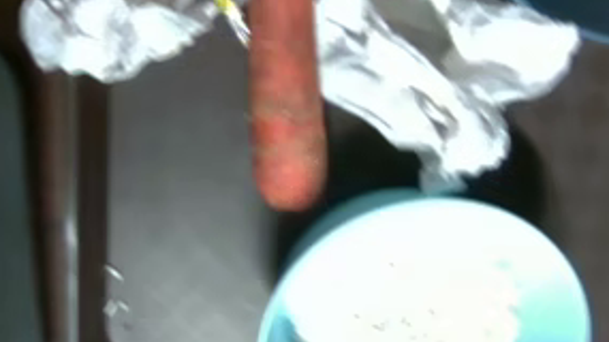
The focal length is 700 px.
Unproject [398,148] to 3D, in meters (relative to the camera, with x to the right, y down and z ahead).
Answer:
(0.036, -0.009, 0.282)

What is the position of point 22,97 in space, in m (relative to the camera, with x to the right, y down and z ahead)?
(-0.108, -0.028, 0.255)

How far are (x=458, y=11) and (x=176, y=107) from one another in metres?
0.11

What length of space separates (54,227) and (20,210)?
0.050ft

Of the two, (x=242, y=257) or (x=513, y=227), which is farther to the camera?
(x=242, y=257)

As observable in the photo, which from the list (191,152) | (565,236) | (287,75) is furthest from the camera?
(565,236)

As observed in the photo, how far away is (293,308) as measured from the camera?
28.9 centimetres

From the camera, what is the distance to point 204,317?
0.958ft

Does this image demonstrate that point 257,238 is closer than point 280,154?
No

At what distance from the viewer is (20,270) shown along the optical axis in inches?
10.74

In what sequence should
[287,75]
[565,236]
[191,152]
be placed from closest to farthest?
[287,75], [191,152], [565,236]

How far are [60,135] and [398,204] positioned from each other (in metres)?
0.13

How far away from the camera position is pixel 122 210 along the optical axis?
0.27 metres

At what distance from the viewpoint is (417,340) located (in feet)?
0.96

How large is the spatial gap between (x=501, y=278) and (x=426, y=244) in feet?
0.11

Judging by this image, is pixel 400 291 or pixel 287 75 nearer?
pixel 287 75

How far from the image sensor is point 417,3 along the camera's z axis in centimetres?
25.1

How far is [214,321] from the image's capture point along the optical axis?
0.29 meters

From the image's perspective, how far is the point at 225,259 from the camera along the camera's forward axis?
28.6 centimetres

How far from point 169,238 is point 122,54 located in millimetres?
86

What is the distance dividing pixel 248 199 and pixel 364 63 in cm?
7.1

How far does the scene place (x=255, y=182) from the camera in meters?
0.26

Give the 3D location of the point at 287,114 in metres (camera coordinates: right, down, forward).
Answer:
(-0.007, -0.020, 0.243)
